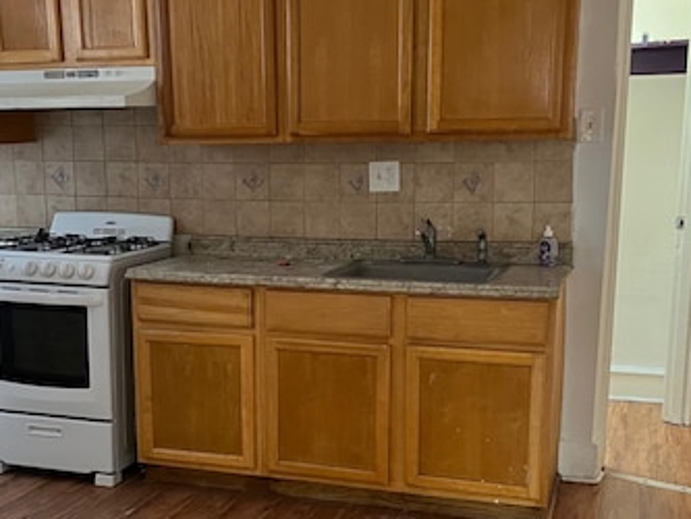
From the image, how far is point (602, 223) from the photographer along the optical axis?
3.85 meters

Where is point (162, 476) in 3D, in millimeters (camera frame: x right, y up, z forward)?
(-764, -906, 3998)

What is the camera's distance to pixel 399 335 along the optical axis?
3569 millimetres

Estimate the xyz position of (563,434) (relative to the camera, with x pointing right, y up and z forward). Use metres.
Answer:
(0.88, -0.71, 3.96)

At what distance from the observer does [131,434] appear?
13.3 feet

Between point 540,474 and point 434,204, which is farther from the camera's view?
point 434,204

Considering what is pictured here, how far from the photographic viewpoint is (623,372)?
202 inches

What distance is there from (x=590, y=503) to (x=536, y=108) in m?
1.51

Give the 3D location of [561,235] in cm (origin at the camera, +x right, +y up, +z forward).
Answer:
(85, 9, 391)

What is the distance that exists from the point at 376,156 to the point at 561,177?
0.75 metres

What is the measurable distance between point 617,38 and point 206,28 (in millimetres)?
1569

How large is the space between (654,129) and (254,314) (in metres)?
2.35

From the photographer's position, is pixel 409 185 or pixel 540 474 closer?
pixel 540 474

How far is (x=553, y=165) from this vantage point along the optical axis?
391 cm

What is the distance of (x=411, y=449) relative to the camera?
360 cm

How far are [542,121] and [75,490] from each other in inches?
91.6

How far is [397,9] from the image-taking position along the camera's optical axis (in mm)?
3691

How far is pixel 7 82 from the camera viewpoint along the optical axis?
420cm

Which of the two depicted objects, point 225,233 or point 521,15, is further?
point 225,233

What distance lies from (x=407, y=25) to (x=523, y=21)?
416 mm

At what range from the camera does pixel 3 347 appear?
4.01 m
